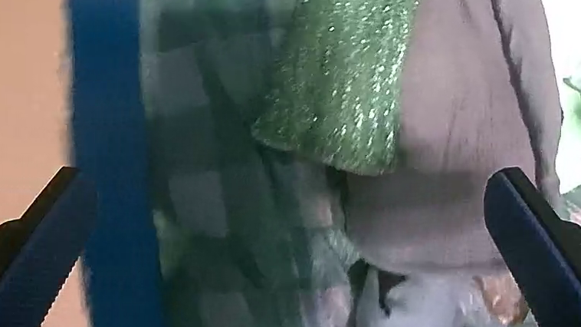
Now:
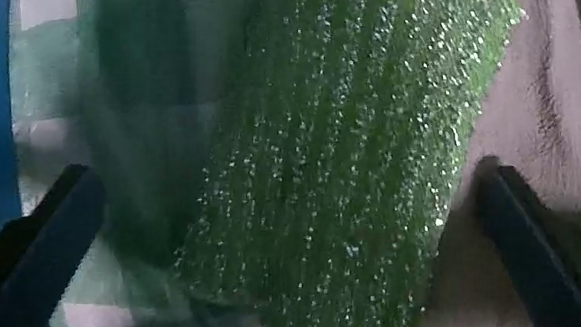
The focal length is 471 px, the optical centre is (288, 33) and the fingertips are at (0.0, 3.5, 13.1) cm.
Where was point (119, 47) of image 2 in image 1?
[219, 2]
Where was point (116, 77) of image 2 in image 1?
[217, 19]
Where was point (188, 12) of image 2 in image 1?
out of view
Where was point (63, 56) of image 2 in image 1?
[182, 9]
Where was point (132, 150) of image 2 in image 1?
[229, 60]
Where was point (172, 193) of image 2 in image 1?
[253, 84]
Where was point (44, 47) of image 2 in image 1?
[168, 4]
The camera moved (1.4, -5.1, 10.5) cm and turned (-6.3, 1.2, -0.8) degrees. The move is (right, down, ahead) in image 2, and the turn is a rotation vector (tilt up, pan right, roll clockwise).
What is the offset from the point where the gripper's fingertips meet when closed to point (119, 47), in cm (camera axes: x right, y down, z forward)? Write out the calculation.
Same point in image 1: (219, 2)
Lens distortion: small
Without the rotation = (219, 2) rotated by (6.3, -1.2, 0.8) degrees = (209, -52)
Disparity in y = -52 - 47 = -99 px
Pixels from centre = -52 - 33 = -85 px
Depth = (focal length * move down - pixels from centre * move ahead) / disparity = (471 * (-5.1) - (-85) * 10.5) / (-99) = (-2402.1 - (-892.5)) / (-99) = -1509.6 / (-99) = 15.2 cm
Right of the camera ≈ -5.8 cm
Down from the camera ≈ 0.5 cm
Offset = (right, down, depth) - fingertips = (-5.8, 0.5, 15.2) - (0.0, 3.5, 13.1) = (-5.8, -3.0, 2.1) cm
Between the fingers? no
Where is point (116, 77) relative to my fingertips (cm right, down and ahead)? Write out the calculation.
Same point in image 1: (217, 19)
Lens distortion: small
Without the rotation = (217, 19) rotated by (6.3, -1.2, 0.8) degrees = (207, -34)
Disparity in y = -34 - 77 = -111 px
Pixels from centre = -34 - 33 = -67 px
Depth = (focal length * move down - pixels from centre * move ahead) / disparity = (471 * (-5.1) - (-67) * 10.5) / (-111) = (-2402.1 - (-703.5)) / (-111) = -1698.6 / (-111) = 15.3 cm
Right of the camera ≈ -5.9 cm
Down from the camera ≈ 1.5 cm
Offset = (right, down, depth) - fingertips = (-5.9, 1.5, 15.3) - (0.0, 3.5, 13.1) = (-5.9, -2.0, 2.2) cm
Between the fingers? no
